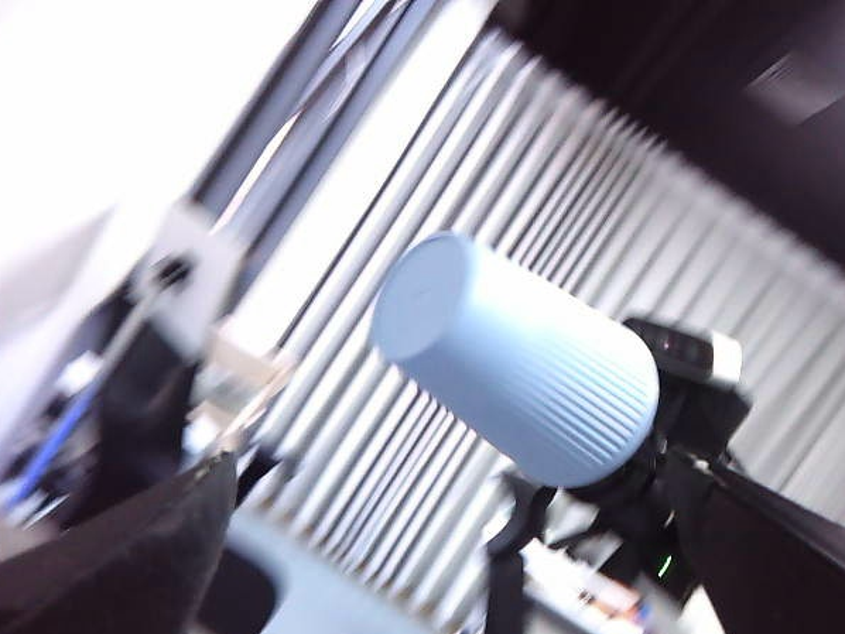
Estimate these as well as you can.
[request] Looking at the image, how far left or right of the fingertips is the ribbed light-blue plastic cup near column 537, row 370 (centimeters)?
[reply] 4.3 centimetres right
[request] Depth estimate for the ribbed light-blue plastic cup near column 537, row 370, please. I need it in centimeters.
[reply] 32.1 centimetres
